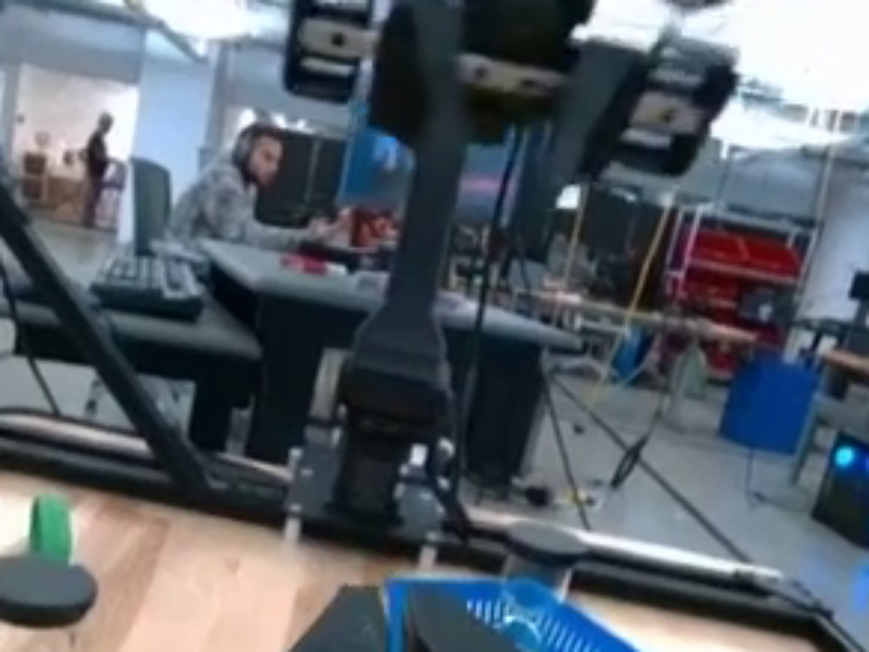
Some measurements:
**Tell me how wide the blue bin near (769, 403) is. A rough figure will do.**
Looks like 359 mm.

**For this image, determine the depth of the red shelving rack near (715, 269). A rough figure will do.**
Close to 4263 mm.

